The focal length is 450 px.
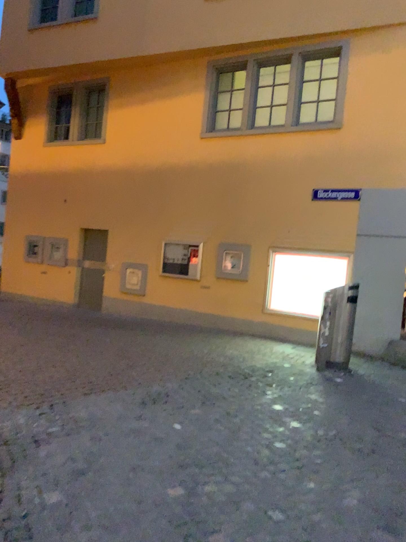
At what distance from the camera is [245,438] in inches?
136

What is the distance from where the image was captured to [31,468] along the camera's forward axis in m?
2.72

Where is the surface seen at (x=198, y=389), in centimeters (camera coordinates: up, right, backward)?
(-128, -4, -464)

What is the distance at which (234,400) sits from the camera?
441 cm

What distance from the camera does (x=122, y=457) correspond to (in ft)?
9.72

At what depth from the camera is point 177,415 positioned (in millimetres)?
3873

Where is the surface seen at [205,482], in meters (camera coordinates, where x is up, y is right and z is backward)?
(-1.31, 0.02, -2.70)

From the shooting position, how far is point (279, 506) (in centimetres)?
253

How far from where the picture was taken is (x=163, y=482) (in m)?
2.67

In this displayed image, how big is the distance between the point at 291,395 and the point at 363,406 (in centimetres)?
73

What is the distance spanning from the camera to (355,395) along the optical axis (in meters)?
4.98

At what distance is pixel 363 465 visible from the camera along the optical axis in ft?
10.4

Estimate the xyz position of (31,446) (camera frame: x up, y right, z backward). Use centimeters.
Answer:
(-122, -114, -301)

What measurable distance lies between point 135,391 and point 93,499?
1967 mm

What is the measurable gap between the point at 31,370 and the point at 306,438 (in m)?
2.91
